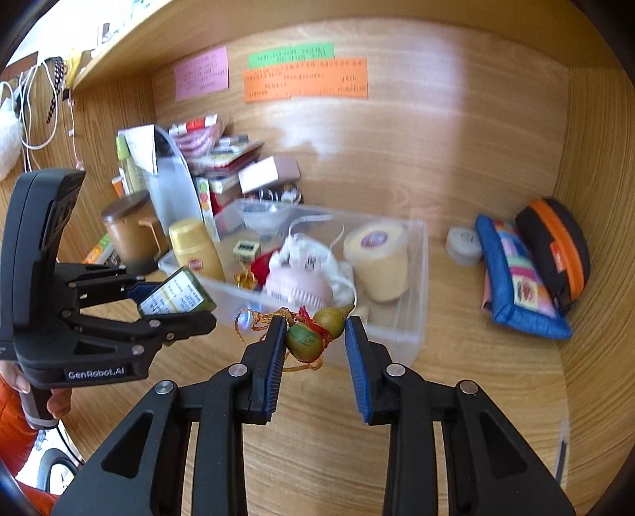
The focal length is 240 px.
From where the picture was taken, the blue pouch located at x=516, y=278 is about 7.7in away.
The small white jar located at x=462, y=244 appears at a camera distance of 12.2in.
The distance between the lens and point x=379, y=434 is 6.2in.
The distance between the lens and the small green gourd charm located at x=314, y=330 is 4.4in.
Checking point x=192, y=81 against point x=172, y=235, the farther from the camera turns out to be point x=192, y=81.
